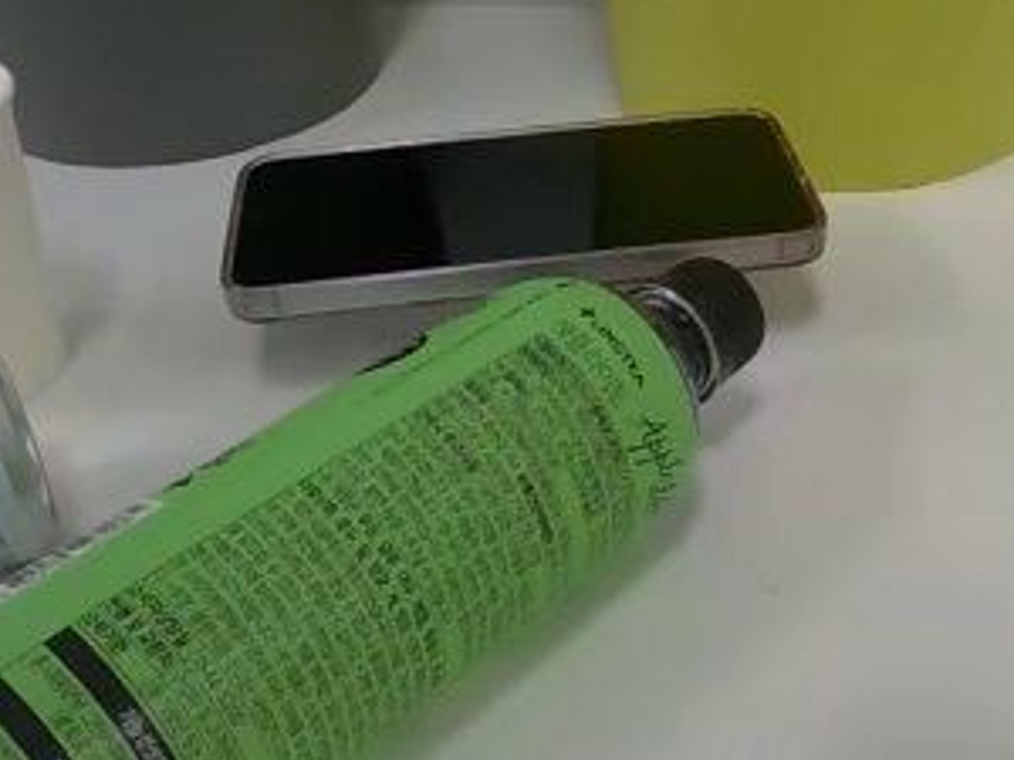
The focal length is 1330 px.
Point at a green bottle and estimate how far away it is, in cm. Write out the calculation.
Position in the image: (322, 589)
Endpoints: (270, 428), (439, 705)
Apparent size = sqrt((439 - 270)^2 + (705 - 428)^2) = 324 px
True size ≈ 6.1 cm
Distance from the camera = focal length * true size / apparent size = 1330 * 6.1 / 324 = 25.0 cm
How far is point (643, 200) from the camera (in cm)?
36.7
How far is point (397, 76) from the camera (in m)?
0.543
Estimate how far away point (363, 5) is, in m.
0.521
